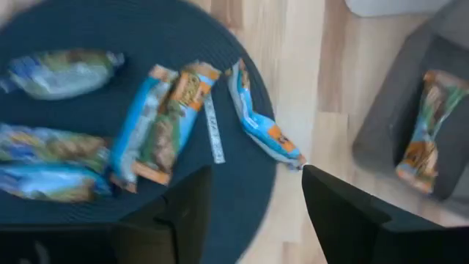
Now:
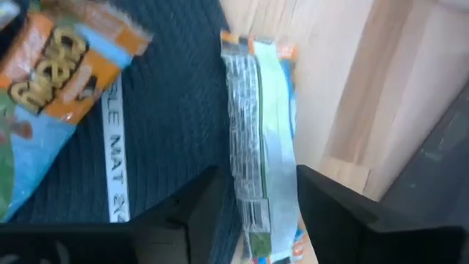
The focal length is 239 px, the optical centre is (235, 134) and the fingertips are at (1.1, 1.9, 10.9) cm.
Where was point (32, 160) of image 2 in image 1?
[186, 126]
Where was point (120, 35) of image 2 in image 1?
[209, 73]
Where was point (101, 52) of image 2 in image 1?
[204, 81]
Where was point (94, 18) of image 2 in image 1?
[200, 69]
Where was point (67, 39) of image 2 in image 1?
[193, 79]
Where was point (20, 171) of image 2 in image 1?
[182, 130]
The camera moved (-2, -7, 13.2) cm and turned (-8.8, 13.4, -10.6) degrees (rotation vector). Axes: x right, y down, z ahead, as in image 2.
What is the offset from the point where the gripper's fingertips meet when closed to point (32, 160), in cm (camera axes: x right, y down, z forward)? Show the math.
Same point in image 1: (186, 126)
Lens distortion: small
Corrected for the turn = (186, 126) rotated by (8.8, -13.4, 10.6) degrees = (128, 71)
Shift in x = 128 - 32 = 96 px
Pixels from centre = 128 - 235 = -107 px
Depth = (focal length * move right - pixels from centre * move ahead) / shift = (239 * (-2) - (-107) * 13.2) / 96 = (-478 - (-1412.4)) / 96 = 934.4 / 96 = 9.7 cm
Right of the camera: about -8.4 cm
Down from the camera: about 1.1 cm
Offset = (right, down, depth) - fingertips = (-8.4, 1.1, 9.7) - (1.1, 1.9, 10.9) = (-9.5, -0.8, -1.2) cm
Would closing now pinch that exact spot? no
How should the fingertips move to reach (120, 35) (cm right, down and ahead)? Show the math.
Same point in image 1: (209, 73)
Lens distortion: small
Corrected for the turn = (209, 73) rotated by (8.8, -13.4, 10.6) degrees = (164, 18)
Shift in x = 164 - 120 = 44 px
Pixels from centre = 164 - 235 = -71 px
Depth = (focal length * move right - pixels from centre * move ahead) / shift = (239 * (-2) - (-71) * 13.2) / 44 = (-478 - (-937.2)) / 44 = 459.2 / 44 = 10.4 cm
Right of the camera = (x - centre x) * depth / focal length = (120 - 235) * 10.4 / 239 = -5.0 cm
Down from the camera = (y - centre y) * depth / focal length = (35 - 134) * 10.4 / 239 = -4.3 cm
Offset = (right, down, depth) - fingertips = (-5.0, -4.3, 10.4) - (1.1, 1.9, 10.9) = (-6.1, -6.2, -0.5) cm
Would closing now pinch that exact spot? no
